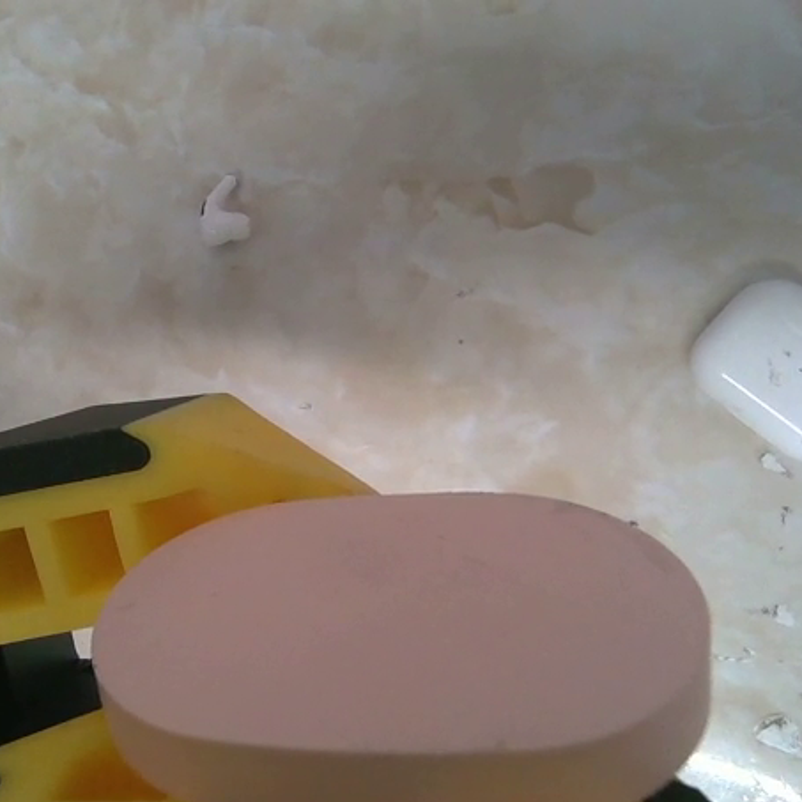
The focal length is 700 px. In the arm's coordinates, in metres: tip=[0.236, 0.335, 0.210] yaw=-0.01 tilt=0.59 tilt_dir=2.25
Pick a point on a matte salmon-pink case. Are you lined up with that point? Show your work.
Matte salmon-pink case: pixel (408, 657)
Spot straight below the gripper: (504, 516)
Gap right in the picture ≈ 0.021 m (as if seen from straight overhead; perspective puts the point's pixel left of the landing spot)
Gap up in the picture ≈ 0.016 m (as if seen from straight overhead; perspective puts the point's pixel below the landing spot)
Picture right, in the arm's axes = (cos(yaw), sin(yaw)) = (cos(-0.01), sin(-0.01)) = (1.000, -0.010)
Picture up, in the arm's axes = (-sin(yaw), cos(yaw)) = (0.010, 1.000)
Move = gap right * picture right + gap up * picture up = 0.021 * (1.000, -0.010) + 0.016 * (0.010, 1.000) = (0.021, 0.016) m
New position = tip + move = (0.236, 0.335) + (0.021, 0.016) = (0.257, 0.351) m
Length of the move = sqrt(0.021^2 + 0.016^2) = 0.026 m
Lined up (within 0.02 m)? 0.026 >= 0.02, so no
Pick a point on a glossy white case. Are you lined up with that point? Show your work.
Glossy white case: pixel (792, 367)
Spot straight below the gripper: (504, 516)
Gap right in the picture ≈ 0.094 m
Gap up in the picture ≈ 0.055 m
Picture right, in the arm's axes = (cos(yaw), sin(yaw)) = (cos(-0.01), sin(-0.01)) = (1.000, -0.010)
Picture up, in the arm's axes = (-sin(yaw), cos(yaw)) = (0.010, 1.000)
Move = gap right * picture right + gap up * picture up = 0.094 * (1.000, -0.010) + 0.055 * (0.010, 1.000) = (0.095, 0.054) m
New position = tip + move = (0.236, 0.335) + (0.095, 0.054) = (0.331, 0.389) m
Length of the move = sqrt(0.095^2 + 0.054^2) = 0.109 m
Lined up (within 0.02 m)? 0.109 >= 0.02, so no
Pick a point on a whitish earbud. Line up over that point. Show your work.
Whitish earbud: pixel (223, 211)
Spot straight below the gripper: (504, 516)
Gap right in the picture ≈ -0.120 m
Gap up in the picture ≈ 0.133 m
Picture right, in the arm's axes = (cos(yaw), sin(yaw)) = (cos(-0.01), sin(-0.01)) = (1.000, -0.010)
Picture up, in the arm's axes = (-sin(yaw), cos(yaw)) = (0.010, 1.000)
Move = gap right * picture right + gap up * picture up = -0.120 * (1.000, -0.010) + 0.133 * (0.010, 1.000) = (-0.119, 0.134) m
New position = tip + move = (0.236, 0.335) + (-0.119, 0.134) = (0.117, 0.469) m
Length of the move = sqrt((-0.119)^2 + 0.134^2) = 0.179 m
Lined up before moving (within 0.02 m)? 0.179 >= 0.02, so no
